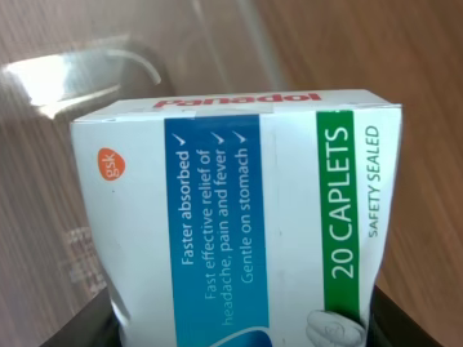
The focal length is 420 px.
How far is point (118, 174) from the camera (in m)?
0.067
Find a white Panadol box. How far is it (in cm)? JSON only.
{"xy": [237, 182], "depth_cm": 6.7}
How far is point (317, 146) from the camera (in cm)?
6.8
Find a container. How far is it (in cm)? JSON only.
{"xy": [40, 7], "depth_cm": 21.6}
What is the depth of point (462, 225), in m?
0.286
